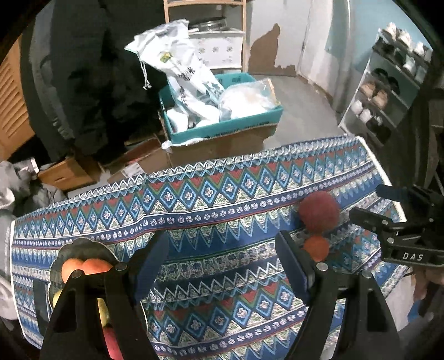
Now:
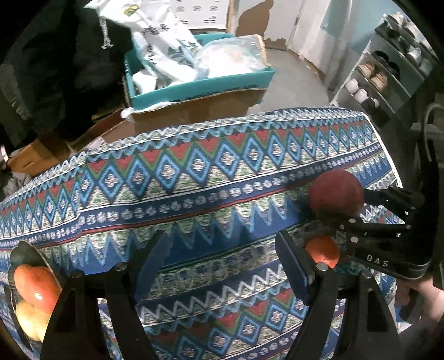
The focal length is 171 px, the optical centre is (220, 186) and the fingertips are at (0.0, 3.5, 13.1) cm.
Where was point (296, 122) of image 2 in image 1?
[298, 154]
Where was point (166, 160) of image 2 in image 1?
[207, 184]
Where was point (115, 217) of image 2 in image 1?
[172, 221]
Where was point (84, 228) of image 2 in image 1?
[147, 228]
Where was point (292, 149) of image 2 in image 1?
[295, 175]
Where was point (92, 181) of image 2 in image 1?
[153, 196]
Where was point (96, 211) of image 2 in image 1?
[157, 217]
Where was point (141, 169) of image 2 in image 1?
[190, 190]
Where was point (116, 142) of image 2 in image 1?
[169, 170]
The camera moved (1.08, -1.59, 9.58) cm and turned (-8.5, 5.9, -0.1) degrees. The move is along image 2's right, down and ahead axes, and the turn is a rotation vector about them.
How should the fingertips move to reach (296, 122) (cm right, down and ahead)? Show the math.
In image 1: (298, 154)
Lens distortion: large, but it mostly cancels out here
With the camera's turn undone = (298, 154) rotated by (8.5, -5.9, 0.1) degrees = (280, 129)
Parallax in x = 280 - 296 = -16 px
Pixels from centre = 280 - 220 = 60 px
Depth = (focal length * move right - pixels from centre * move ahead) / parallax = (171 * 1.08 - 60 * 9.58) / (-16) = (184.68 - 574.8) / (-16) = -390.12 / (-16) = 24.4 cm
Right of the camera: about 12.3 cm
Down from the camera: about -10.5 cm
Offset = (right, down, depth) - fingertips = (12.3, -10.5, 24.4) - (0.0, 3.5, 13.1) = (12.3, -14.0, 11.3) cm
Between the fingers? no
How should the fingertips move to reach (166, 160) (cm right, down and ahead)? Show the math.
In image 1: (207, 184)
Lens distortion: too large to triangulate
Depth: about 19.3 cm
Right of the camera: about -6.5 cm
Down from the camera: about -3.1 cm
Offset = (right, down, depth) - fingertips = (-6.5, -3.1, 19.3) - (0.0, 3.5, 13.1) = (-6.5, -6.6, 6.2) cm
Between the fingers? no
